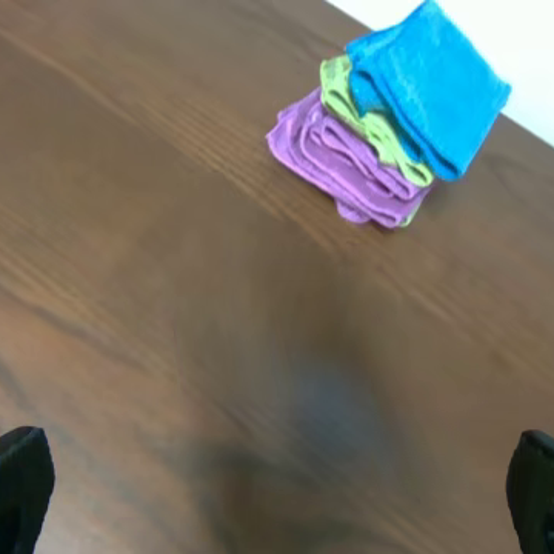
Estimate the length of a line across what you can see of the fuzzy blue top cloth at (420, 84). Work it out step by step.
Physical size ≈ 12.9 cm
Edge pixels: (375, 33), (477, 148)
Size in the image = √((477 - 375)² + (148 - 33)²) = 154 px
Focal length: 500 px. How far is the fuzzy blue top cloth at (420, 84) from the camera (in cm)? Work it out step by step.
Depth = focal length × physical size / size in the image = 500 × 12.9 / 154 = 41.9 cm
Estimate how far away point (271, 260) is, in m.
0.426
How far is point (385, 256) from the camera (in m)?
0.464
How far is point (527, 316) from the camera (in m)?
0.479
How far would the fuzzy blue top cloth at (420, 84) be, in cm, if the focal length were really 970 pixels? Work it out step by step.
Depth = focal length × physical size / size in the image = 970 × 12.9 / 154 = 81.3 cm
